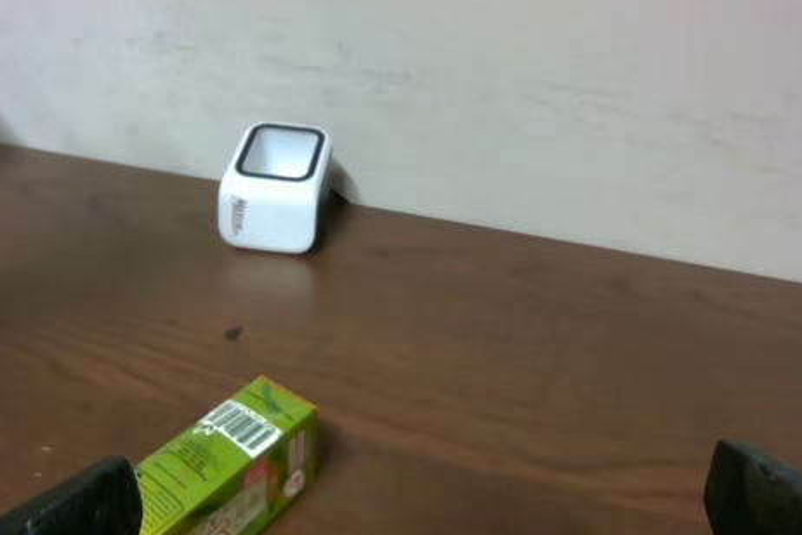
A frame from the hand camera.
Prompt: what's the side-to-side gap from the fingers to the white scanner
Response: Left by 0.121 m.

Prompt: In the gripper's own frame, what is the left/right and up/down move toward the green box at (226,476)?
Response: Left by 0.073 m, then down by 0.087 m.

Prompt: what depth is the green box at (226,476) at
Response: ~0.221 m.

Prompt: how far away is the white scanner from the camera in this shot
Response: ~0.487 m.

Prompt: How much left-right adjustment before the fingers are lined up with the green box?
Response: Left by 0.073 m.

